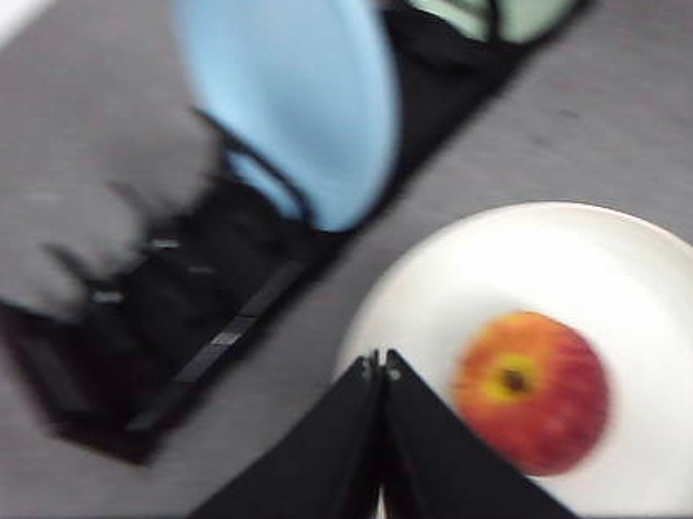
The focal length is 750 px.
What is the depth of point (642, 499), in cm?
33.8
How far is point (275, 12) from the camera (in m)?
0.44
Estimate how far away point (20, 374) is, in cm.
40.4
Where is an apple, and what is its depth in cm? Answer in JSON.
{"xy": [530, 392], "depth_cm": 32.2}
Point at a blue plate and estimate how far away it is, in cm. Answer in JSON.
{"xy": [280, 40], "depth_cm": 45.3}
